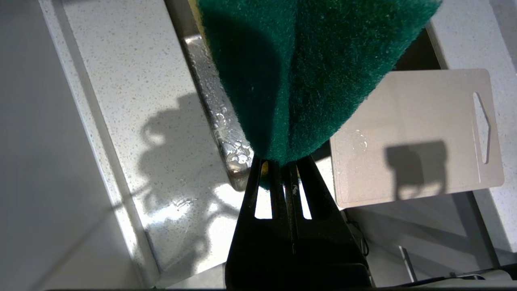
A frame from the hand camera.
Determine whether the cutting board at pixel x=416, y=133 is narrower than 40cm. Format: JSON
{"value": true}
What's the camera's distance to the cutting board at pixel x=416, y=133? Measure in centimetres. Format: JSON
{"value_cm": 44.3}
